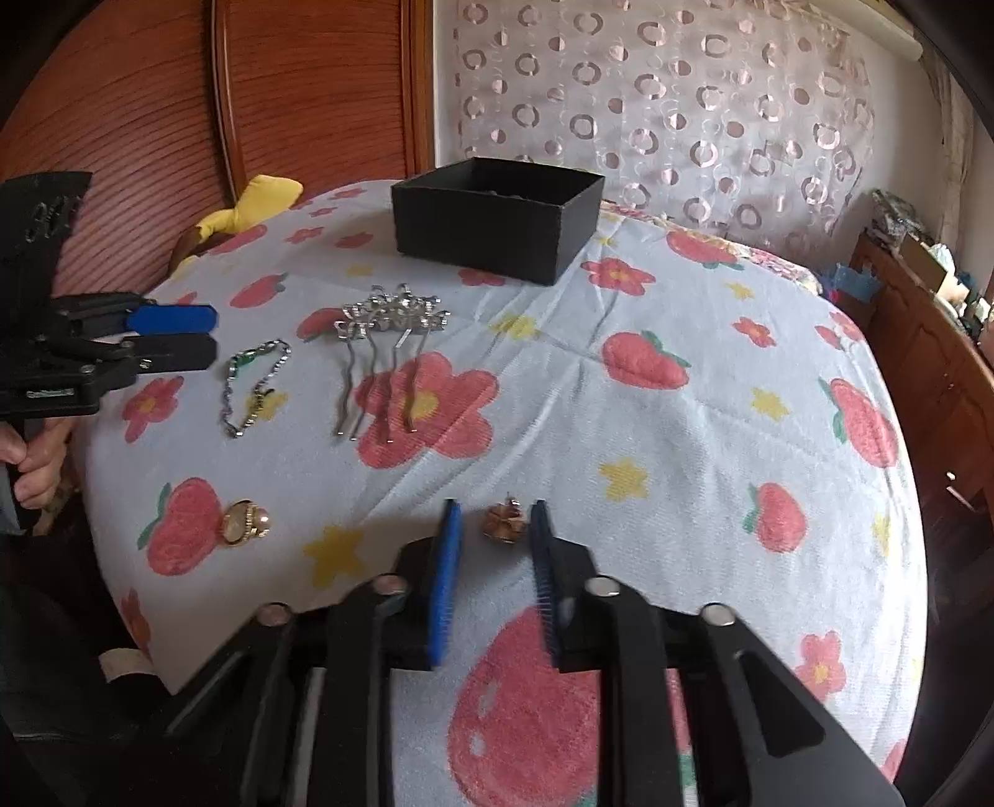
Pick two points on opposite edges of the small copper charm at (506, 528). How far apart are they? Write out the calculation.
Physical size ≈ 1.5 cm
Edge pixels: (495, 505), (513, 543)
Size in the image = √((513 - 495)² + (543 - 505)²) = 42 px
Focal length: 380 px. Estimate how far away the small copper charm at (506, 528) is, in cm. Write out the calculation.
Depth = focal length × physical size / size in the image = 380 × 1.5 / 42 = 13.6 cm
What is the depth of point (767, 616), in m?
0.100
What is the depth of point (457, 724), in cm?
8.5
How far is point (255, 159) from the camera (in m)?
0.639
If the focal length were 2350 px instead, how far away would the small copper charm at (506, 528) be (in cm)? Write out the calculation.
Depth = focal length × physical size / size in the image = 2350 × 1.5 / 42 = 83.9 cm
